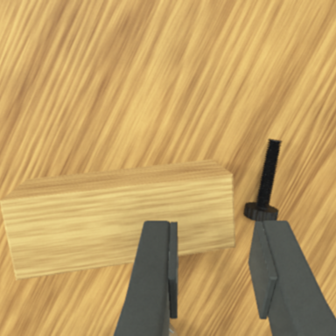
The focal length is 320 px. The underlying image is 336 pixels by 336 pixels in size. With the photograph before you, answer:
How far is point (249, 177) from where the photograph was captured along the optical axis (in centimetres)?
23.5

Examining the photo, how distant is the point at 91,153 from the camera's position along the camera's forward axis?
0.216 meters

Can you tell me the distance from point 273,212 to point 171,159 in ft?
0.261

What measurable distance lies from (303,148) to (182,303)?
0.151 metres

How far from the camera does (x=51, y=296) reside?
23.3 cm

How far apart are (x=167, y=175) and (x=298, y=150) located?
109mm

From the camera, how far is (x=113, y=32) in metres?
0.202

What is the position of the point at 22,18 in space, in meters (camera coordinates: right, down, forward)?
(-0.087, -0.090, 0.194)

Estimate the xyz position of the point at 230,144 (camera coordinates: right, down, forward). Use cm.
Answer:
(4.5, -1.7, 22.7)

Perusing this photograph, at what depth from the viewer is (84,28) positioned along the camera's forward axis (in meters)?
0.200

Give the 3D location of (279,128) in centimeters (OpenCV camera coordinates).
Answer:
(8.2, -2.9, 23.0)

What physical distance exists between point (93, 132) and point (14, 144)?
1.99 inches

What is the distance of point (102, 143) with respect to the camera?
0.215 metres

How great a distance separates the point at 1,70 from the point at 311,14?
0.207 meters

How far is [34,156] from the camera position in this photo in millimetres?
212

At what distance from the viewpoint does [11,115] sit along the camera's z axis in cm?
20.5

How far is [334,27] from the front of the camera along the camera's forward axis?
0.720 feet
